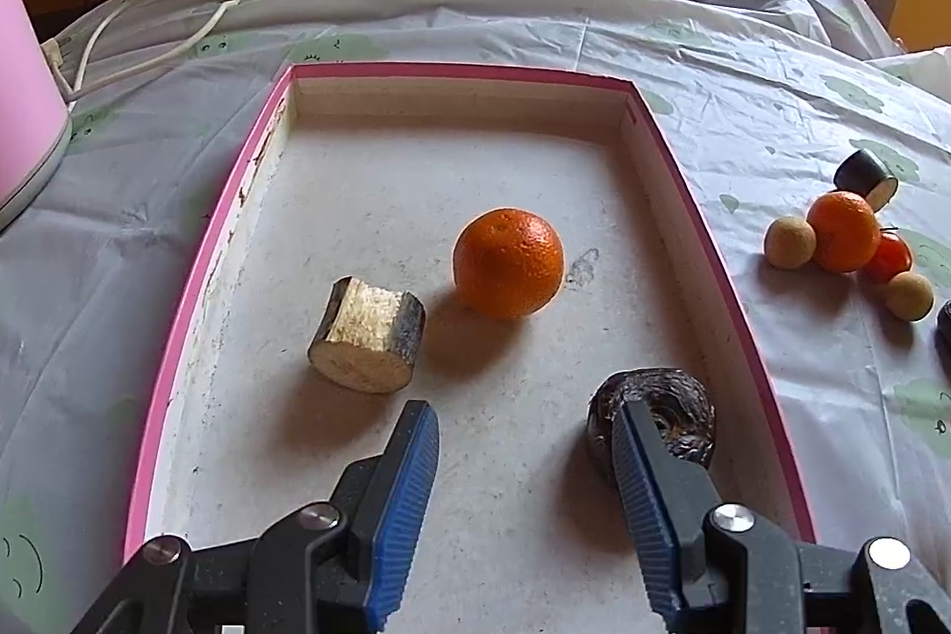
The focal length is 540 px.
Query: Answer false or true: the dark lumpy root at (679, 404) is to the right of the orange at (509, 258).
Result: True.
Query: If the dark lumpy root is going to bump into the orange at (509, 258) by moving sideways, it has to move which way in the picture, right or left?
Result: Left.
